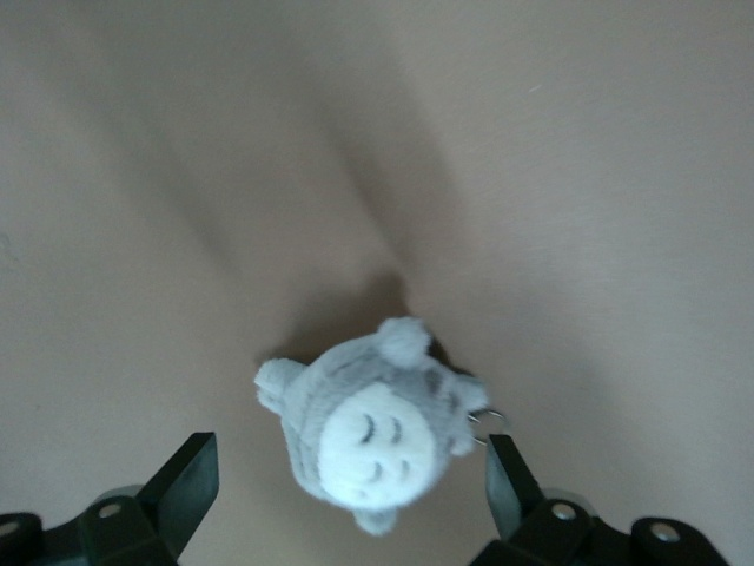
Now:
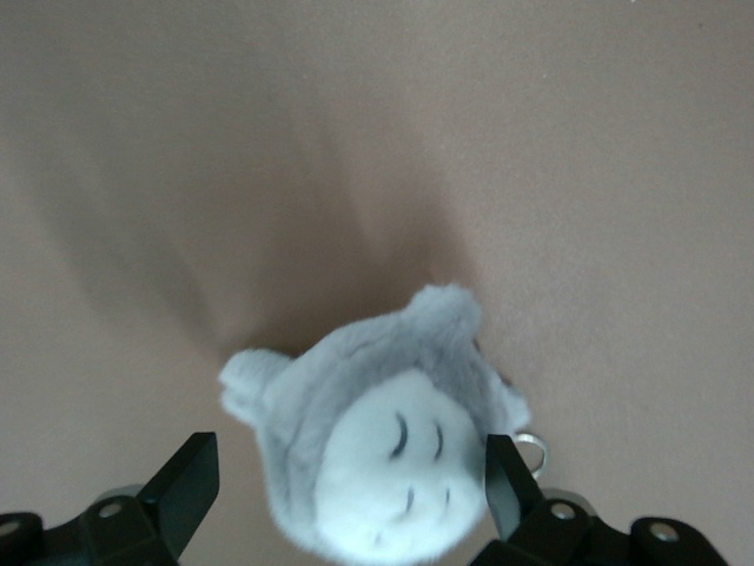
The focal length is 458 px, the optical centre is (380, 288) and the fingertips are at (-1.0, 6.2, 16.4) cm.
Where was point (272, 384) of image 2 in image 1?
[289, 388]
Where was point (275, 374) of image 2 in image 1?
[291, 379]
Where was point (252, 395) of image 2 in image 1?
[277, 394]
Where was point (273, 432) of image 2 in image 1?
[290, 423]
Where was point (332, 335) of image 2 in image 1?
[328, 353]
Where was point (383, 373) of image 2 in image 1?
[356, 387]
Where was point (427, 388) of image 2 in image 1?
[387, 395]
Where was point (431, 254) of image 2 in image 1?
[402, 285]
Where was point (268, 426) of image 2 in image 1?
[287, 418]
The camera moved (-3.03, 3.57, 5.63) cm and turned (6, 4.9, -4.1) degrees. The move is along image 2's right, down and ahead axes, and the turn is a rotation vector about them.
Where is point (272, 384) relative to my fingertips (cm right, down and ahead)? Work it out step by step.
Match in image 1: (289, 388)
Lens distortion: small
Corrected for the turn = (289, 388) rotated by (-6, -4.9, 4.1) degrees = (235, 434)
Parallax in y = 434 - 384 = 50 px
Pixels from centre = 434 - 288 = 146 px
Depth = (focal length · move down - pixels from centre · move ahead) / parallax = (458 · 3.57 - 146 · 5.63) / 50 = (1635.06 - 821.98) / 50 = 813.08 / 50 = 16.3 cm
Right of the camera = (x - centre x) · depth / focal length = (272 - 380) · 16.3 / 458 = -3.8 cm
Down from the camera = (y - centre y) · depth / focal length = (384 - 288) · 16.3 / 458 = 3.4 cm
From the fingertips = (right, down, depth) - fingertips = (-3.8, 3.4, 16.3) - (-1.0, 6.2, 16.4) = (-2.8, -2.8, -0.1) cm
Is that point where the fingertips would close? no
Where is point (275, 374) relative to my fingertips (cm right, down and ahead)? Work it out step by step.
Match in image 1: (291, 379)
Lens distortion: small
Corrected for the turn = (291, 379) rotated by (-6, -4.9, 4.1) degrees = (238, 424)
Parallax in y = 424 - 374 = 50 px
Pixels from centre = 424 - 288 = 136 px
Depth = (focal length · move down - pixels from centre · move ahead) / parallax = (458 · 3.57 - 136 · 5.63) / 50 = (1635.06 - 765.68) / 50 = 869.38 / 50 = 17.4 cm
Right of the camera = (x - centre x) · depth / focal length = (275 - 380) · 17.4 / 458 = -4.0 cm
Down from the camera = (y - centre y) · depth / focal length = (374 - 288) · 17.4 / 458 = 3.3 cm
From the fingertips = (right, down, depth) - fingertips = (-4.0, 3.3, 17.4) - (-1.0, 6.2, 16.4) = (-3.0, -2.9, 1.0) cm
Is that point where the fingertips would close? no
